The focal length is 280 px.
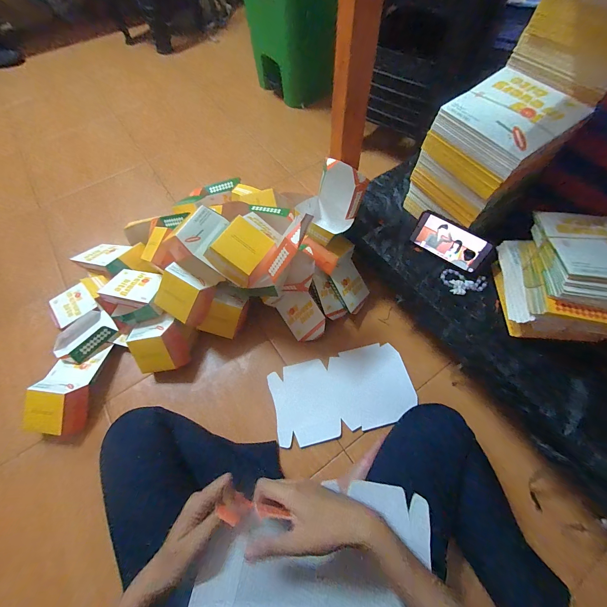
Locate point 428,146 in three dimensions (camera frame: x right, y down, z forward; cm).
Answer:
(24.9, -31.3, 56.4)

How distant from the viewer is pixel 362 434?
23.86 inches

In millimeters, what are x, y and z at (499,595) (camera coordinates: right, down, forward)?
(315, 470, 456)

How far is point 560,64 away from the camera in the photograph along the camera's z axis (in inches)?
18.93

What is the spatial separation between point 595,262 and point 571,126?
8.81 inches

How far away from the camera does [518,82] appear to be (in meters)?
0.503

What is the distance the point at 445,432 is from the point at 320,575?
329mm

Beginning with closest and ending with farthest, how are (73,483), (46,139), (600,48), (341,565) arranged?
(341,565) → (600,48) → (73,483) → (46,139)

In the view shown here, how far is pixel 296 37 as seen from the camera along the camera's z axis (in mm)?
1024

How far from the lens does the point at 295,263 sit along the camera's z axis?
63.1 centimetres

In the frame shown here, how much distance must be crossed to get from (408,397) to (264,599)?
425 mm

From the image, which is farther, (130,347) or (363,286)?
(363,286)

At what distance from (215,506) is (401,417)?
0.402m

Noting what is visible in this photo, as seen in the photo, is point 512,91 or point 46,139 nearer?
point 512,91

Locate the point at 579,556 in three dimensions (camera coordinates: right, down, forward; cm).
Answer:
(48.9, 44.9, 50.3)

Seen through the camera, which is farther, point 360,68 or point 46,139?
point 46,139

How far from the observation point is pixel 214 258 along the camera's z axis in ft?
1.810

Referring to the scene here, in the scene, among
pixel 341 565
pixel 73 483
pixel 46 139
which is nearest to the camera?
pixel 341 565

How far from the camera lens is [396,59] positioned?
79.0 centimetres

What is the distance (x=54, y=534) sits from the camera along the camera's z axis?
55.8 centimetres

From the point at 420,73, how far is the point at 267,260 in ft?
2.411

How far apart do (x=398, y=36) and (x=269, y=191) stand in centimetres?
54.2

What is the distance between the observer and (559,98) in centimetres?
47.6
